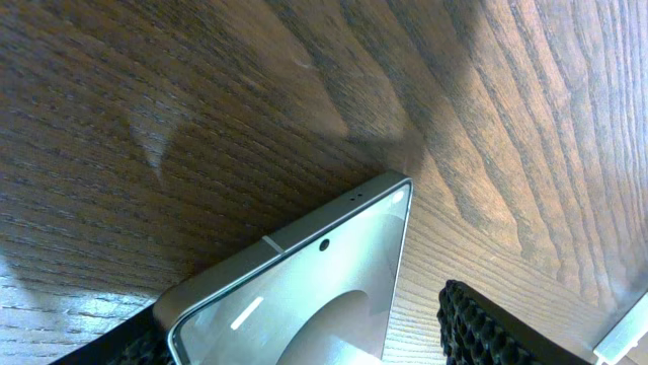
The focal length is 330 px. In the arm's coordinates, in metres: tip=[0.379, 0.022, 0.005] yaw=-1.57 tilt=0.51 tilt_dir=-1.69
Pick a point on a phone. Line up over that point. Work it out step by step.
Phone: pixel (289, 305)
Going straight down, the gripper lands at: (320, 294)
Error right in the image ≈ -0.011 m
Error up in the image ≈ 0.003 m
Image right, in the arm's axes = (cos(yaw), sin(yaw)) = (cos(-1.57), sin(-1.57)) = (0.001, -1.000)
Image up, in the arm's axes = (-sin(yaw), cos(yaw)) = (1.000, 0.001)
Move = error right × image right + error up × image up = -0.011 × (0.001, -1.000) + 0.003 × (1.000, 0.001) = (0.003, 0.011) m
New position = tip + move = (0.379, 0.022) + (0.003, 0.011) = (0.382, 0.033) m
Length of the move = √(0.003² + 0.011²) = 0.011 m
Already lined up (within 0.02 m)? 0.011 < 0.02, so yes
